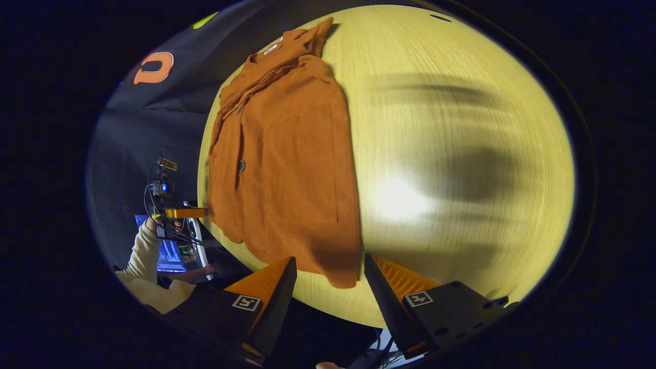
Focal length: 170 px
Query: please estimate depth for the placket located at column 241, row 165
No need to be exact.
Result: about 27cm
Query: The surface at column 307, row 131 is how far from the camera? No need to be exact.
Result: about 18cm
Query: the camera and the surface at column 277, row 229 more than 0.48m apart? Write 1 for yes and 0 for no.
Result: 0
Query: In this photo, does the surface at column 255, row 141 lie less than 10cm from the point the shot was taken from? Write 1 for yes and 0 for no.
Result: 0
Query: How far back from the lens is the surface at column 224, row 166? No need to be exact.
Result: about 30cm
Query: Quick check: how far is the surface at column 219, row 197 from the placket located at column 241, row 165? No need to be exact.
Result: about 15cm
